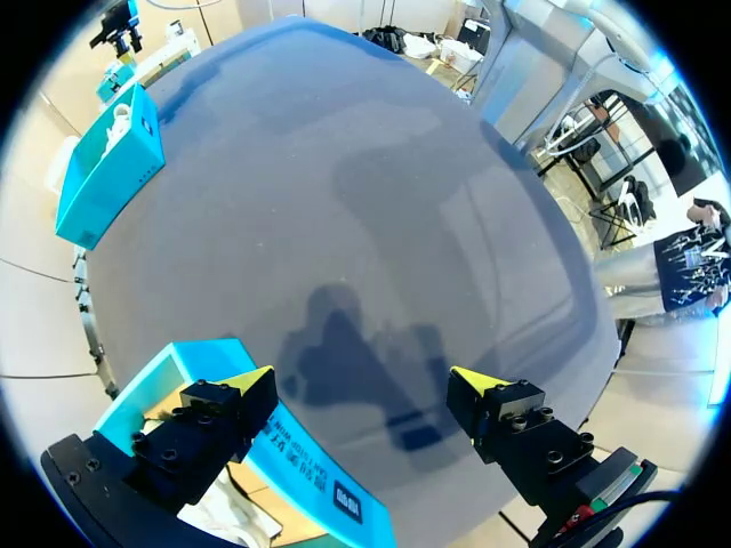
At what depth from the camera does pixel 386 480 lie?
272mm

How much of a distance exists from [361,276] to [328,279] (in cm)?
4.5

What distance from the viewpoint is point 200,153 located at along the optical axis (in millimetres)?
347

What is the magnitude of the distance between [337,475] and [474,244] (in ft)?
1.296

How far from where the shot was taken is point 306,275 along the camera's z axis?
32.0 centimetres

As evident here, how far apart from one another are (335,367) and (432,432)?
6.89 inches

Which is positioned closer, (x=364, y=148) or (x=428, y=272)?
(x=428, y=272)

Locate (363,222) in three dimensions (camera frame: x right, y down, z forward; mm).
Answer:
(0, -82, 340)

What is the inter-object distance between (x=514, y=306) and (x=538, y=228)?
0.170 metres

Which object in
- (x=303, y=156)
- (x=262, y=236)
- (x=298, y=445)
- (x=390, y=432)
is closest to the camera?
(x=298, y=445)

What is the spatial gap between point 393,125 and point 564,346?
0.533m

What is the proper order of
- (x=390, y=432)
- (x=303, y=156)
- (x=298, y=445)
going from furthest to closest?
(x=303, y=156), (x=390, y=432), (x=298, y=445)

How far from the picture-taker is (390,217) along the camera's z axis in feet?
1.130

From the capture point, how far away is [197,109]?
0.372 metres

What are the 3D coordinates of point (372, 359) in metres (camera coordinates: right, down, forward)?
(0.012, 0.105, 0.307)

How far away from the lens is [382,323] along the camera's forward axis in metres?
0.316

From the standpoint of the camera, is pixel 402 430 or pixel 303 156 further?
pixel 303 156

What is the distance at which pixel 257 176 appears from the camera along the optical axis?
1.127 feet

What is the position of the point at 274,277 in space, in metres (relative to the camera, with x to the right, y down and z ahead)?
(-0.122, -0.002, 0.317)

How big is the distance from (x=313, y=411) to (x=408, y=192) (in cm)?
34.9

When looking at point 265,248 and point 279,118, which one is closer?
point 265,248

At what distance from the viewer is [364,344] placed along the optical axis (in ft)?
1.016

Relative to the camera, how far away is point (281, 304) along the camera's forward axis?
311 millimetres
